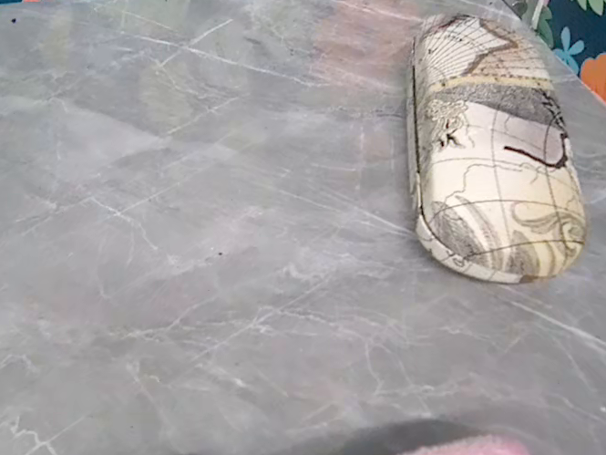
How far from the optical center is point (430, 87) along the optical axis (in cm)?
27.5

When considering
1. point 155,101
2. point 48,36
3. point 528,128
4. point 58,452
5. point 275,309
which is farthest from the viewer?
point 48,36

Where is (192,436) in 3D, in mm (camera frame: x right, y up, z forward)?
(-36, -63, 190)

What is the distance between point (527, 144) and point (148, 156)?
159mm

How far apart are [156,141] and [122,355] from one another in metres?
0.117

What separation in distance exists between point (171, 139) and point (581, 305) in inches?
7.31

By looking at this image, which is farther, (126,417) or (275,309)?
(275,309)

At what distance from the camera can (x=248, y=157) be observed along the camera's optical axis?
0.948 ft

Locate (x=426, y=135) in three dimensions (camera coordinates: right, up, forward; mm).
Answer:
(46, 33, 259)

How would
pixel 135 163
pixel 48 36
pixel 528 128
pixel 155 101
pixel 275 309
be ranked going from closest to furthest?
pixel 275 309 < pixel 528 128 < pixel 135 163 < pixel 155 101 < pixel 48 36

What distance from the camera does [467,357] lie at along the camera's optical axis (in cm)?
22.3

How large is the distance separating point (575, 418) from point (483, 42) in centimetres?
15.4

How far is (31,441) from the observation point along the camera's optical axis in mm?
183

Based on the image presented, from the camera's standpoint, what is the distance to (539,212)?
9.07 inches

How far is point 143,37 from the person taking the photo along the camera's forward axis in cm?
36.4

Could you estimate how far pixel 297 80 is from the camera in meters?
0.343

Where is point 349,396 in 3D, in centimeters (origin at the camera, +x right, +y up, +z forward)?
(1.4, -5.3, 20.7)

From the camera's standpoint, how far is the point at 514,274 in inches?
8.98

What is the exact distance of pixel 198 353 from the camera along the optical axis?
0.695ft

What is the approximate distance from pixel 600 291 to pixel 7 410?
220 millimetres

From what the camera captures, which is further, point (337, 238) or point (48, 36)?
point (48, 36)

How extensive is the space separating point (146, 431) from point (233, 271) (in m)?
0.072

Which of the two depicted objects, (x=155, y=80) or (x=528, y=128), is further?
(x=155, y=80)
